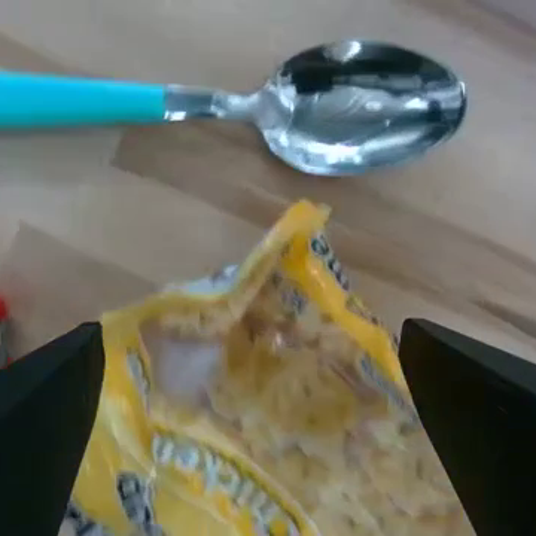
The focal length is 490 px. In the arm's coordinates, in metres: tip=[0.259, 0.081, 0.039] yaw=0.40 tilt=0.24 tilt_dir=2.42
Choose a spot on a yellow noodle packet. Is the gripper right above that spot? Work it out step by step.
Yellow noodle packet: at (265, 378)
Going straight down, the gripper lands at: (267, 329)
Error right in the image ≈ 0.000 m
Error up in the image ≈ -0.012 m
Image right, in the arm's axes = (cos(yaw), sin(yaw)) = (cos(0.40), sin(0.40)) = (0.921, 0.389)
Image up, in the arm's axes = (-sin(yaw), cos(yaw)) = (-0.389, 0.921)
Move = error right · image right + error up · image up = 0.000 · (0.921, 0.389) + (-0.012) · (-0.389, 0.921) = (0.005, -0.011) m
New position = tip + move = (0.259, 0.081) + (0.005, -0.011) = (0.264, 0.070) m
Length of the move = √(0.005² + (-0.011)²) = 0.012 m
Lined up (within 0.02 m)? 0.012 < 0.02, so yes
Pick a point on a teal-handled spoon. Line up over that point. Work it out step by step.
Teal-handled spoon: at (177, 101)
Going straight down, the gripper lands at: (267, 329)
Error right in the image ≈ -0.028 m
Error up in the image ≈ 0.062 m
Image right, in the arm's axes = (cos(yaw), sin(yaw)) = (cos(0.40), sin(0.40)) = (0.921, 0.389)
Image up, in the arm's axes = (-sin(yaw), cos(yaw)) = (-0.389, 0.921)
Move = error right · image right + error up · image up = -0.028 · (0.921, 0.389) + 0.062 · (-0.389, 0.921) = (-0.050, 0.046) m
New position = tip + move = (0.259, 0.081) + (-0.050, 0.046) = (0.209, 0.127) m
Length of the move = √((-0.050)² + 0.046²) = 0.068 m
Lined up to begin with (within 0.02 m)? 0.068 ≥ 0.02, so no
